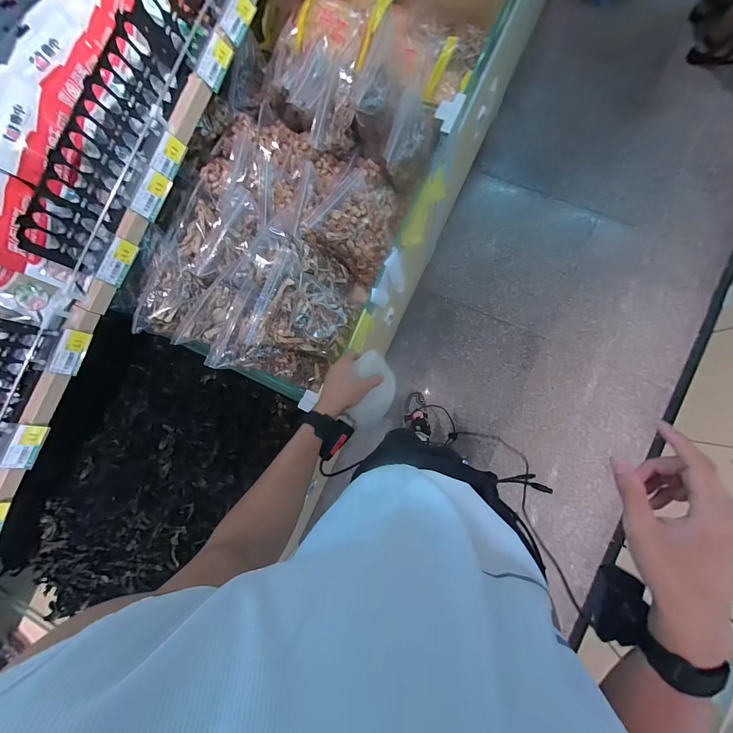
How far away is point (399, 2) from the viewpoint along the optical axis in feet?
2.639

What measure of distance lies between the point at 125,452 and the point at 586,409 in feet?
5.306

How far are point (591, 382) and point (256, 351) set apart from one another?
1395 mm

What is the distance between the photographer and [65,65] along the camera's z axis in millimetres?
513

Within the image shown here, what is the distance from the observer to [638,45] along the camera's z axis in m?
1.559

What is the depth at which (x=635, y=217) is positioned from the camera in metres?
1.486

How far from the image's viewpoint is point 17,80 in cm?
47.8

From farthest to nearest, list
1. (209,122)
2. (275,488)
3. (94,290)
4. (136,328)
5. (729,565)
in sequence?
(209,122) → (136,328) → (94,290) → (275,488) → (729,565)

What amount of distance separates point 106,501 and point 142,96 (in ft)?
2.494

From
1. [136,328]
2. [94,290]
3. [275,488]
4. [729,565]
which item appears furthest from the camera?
[136,328]

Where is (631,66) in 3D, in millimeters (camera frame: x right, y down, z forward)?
(1246, -1411, 1576)

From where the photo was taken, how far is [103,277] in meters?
0.573

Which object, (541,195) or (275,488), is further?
(541,195)

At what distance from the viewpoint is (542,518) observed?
1406 millimetres

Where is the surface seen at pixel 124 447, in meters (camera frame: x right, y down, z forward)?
(-0.531, 0.177, 0.734)

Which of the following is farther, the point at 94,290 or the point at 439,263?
the point at 439,263

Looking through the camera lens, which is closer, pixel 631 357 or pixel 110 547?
pixel 110 547

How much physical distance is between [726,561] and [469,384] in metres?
1.236

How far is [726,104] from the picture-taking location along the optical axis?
138.3 cm

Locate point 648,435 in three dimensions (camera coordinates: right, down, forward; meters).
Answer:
(1.172, 0.286, 1.390)

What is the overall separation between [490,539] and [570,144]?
1.774 meters

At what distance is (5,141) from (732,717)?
1.771 meters

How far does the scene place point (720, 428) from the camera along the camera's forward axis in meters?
1.101
